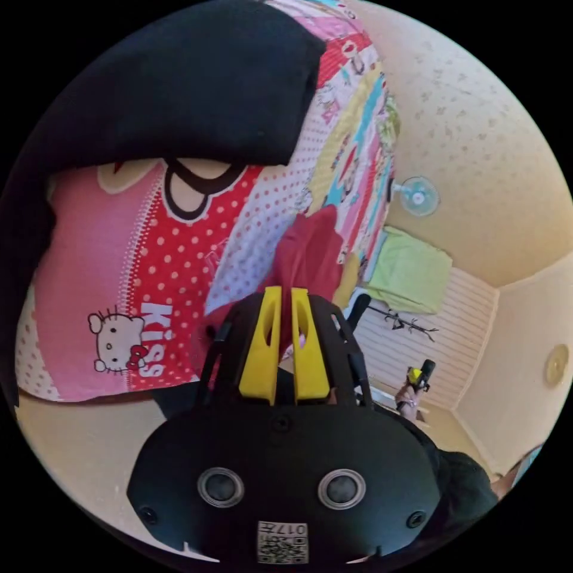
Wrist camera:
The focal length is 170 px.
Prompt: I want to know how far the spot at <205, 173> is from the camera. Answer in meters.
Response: 0.129 m.

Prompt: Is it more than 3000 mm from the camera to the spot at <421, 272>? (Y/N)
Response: N.

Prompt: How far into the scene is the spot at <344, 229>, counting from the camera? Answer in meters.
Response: 0.534 m.

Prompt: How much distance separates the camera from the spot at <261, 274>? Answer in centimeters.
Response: 26.0 cm.

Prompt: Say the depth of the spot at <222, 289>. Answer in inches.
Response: 8.1 in.

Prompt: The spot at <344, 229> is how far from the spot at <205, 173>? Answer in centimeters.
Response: 49.6 cm.

